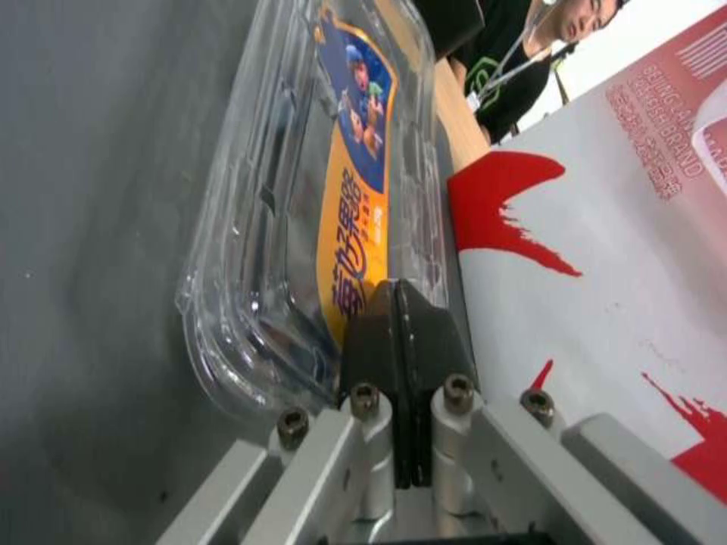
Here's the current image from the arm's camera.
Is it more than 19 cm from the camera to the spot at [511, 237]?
Yes
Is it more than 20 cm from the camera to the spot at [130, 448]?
No
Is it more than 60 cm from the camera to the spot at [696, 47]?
No
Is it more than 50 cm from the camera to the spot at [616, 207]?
No
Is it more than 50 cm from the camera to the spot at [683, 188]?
No
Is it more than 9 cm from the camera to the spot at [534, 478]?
No
